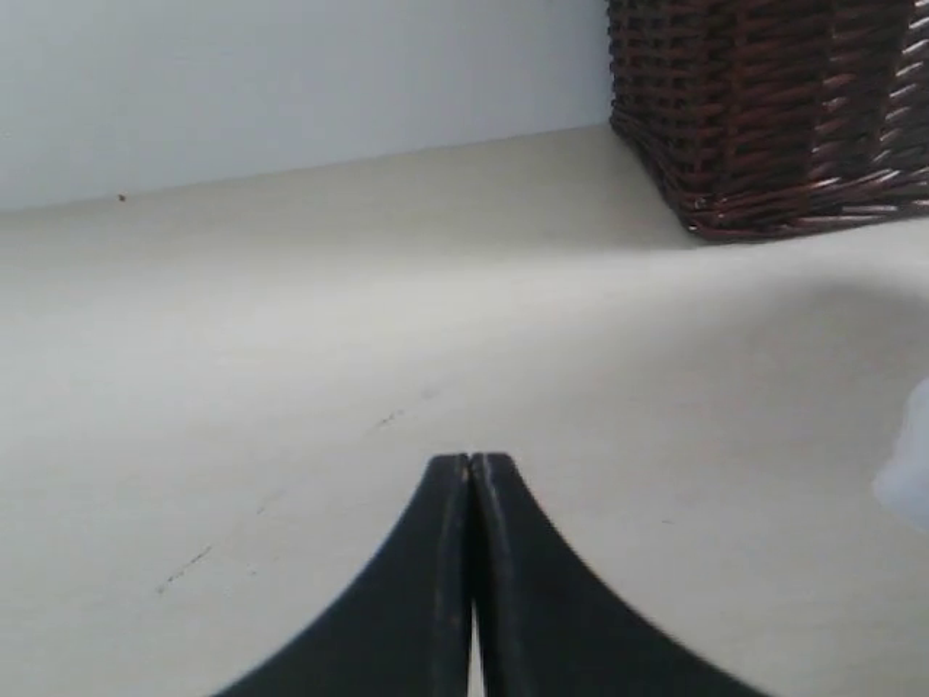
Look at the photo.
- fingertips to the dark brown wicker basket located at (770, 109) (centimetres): 39.2
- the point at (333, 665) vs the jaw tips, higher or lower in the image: lower
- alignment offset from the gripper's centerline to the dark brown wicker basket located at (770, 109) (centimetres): right 18.2, up 3.7
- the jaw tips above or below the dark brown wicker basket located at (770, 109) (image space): below
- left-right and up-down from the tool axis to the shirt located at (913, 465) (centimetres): right 19.8, down 10.2
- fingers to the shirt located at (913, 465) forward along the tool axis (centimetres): 17.5
